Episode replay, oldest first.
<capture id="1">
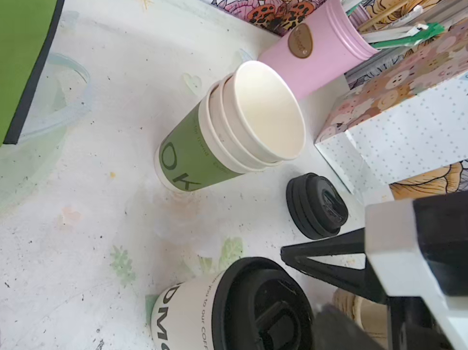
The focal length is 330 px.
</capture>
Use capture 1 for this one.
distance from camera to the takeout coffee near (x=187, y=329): 0.25 meters
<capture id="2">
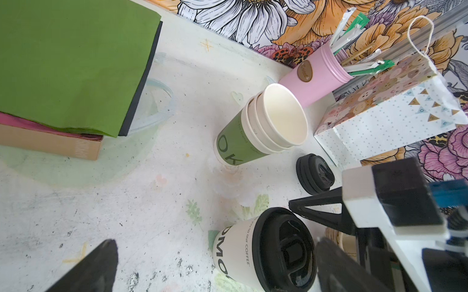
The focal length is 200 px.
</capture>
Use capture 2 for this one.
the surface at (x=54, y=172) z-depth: 0.22 meters
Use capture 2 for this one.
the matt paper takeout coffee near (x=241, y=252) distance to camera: 0.24 meters
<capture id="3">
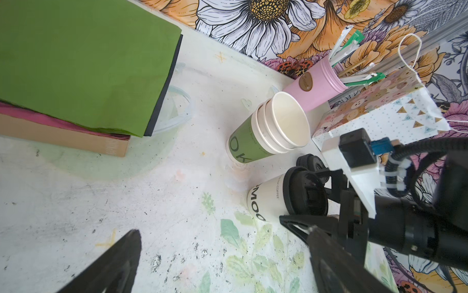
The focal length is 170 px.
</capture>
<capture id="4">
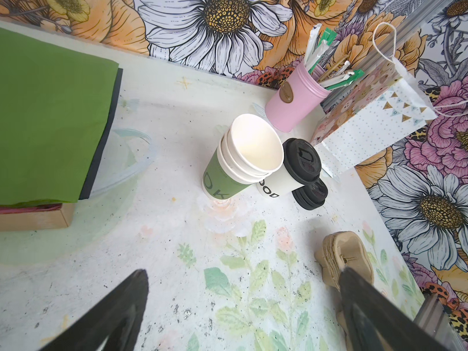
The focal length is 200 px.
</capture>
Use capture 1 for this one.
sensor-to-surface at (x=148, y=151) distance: 0.36 meters
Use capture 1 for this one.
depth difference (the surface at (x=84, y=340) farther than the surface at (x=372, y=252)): 0.09 meters
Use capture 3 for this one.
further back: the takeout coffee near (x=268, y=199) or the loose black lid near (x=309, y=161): the loose black lid
